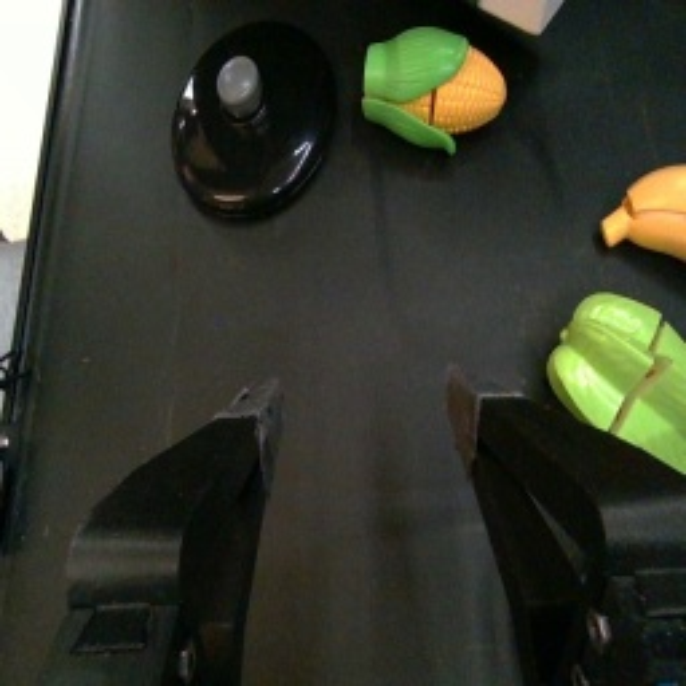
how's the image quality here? a bit soft and grainy
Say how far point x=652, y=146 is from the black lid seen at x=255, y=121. roughly 233 mm
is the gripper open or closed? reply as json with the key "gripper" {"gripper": "open"}
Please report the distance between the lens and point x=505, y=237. Approximately 238 mm.
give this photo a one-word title playfood
